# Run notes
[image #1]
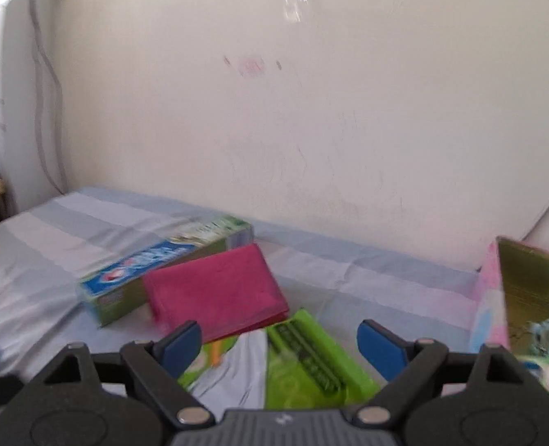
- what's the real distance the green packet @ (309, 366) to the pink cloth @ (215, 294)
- Approximately 8.4 cm.
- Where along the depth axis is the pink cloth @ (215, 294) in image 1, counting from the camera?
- Approximately 21.0 cm.
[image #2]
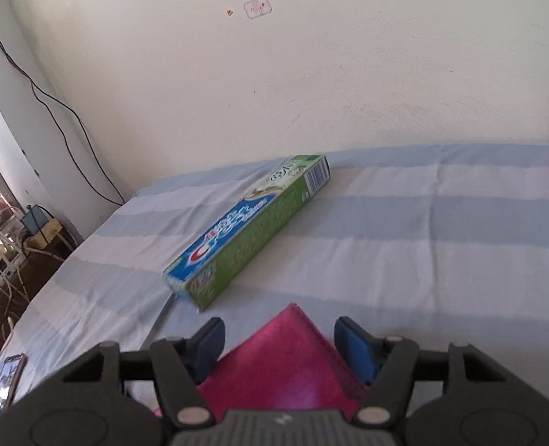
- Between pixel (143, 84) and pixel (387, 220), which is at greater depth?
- Pixel (143, 84).
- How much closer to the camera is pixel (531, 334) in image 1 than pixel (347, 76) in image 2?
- 11.0 cm.
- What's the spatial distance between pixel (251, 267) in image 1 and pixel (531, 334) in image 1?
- Approximately 27.8 cm.
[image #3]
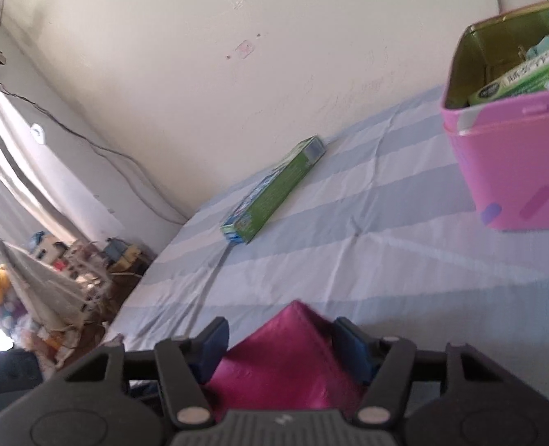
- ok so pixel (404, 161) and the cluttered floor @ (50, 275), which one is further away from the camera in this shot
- The cluttered floor @ (50, 275).
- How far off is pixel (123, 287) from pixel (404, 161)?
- Approximately 79.8 cm.
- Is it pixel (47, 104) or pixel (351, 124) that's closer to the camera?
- Pixel (351, 124).
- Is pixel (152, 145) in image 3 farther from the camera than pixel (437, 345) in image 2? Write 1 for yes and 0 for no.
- 1
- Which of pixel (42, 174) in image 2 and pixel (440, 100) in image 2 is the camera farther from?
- Pixel (42, 174) in image 2.
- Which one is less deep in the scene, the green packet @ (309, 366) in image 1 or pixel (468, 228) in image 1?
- The green packet @ (309, 366) in image 1.
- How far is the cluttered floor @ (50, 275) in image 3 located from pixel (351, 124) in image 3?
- Approximately 88.2 cm.
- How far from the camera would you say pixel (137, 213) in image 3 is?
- Approximately 81.4 cm.
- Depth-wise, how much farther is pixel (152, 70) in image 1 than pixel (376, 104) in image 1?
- Approximately 9.6 cm.
